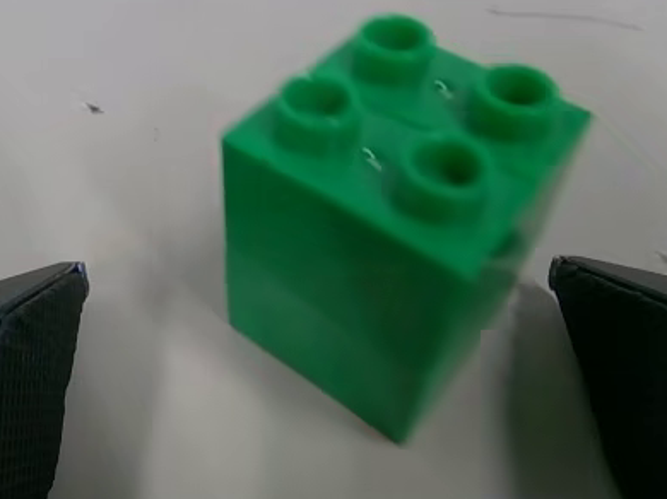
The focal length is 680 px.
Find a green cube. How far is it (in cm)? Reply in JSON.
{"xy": [392, 180], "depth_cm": 7.1}
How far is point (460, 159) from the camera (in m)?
0.070
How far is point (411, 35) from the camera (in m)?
0.085
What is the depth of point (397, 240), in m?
0.067
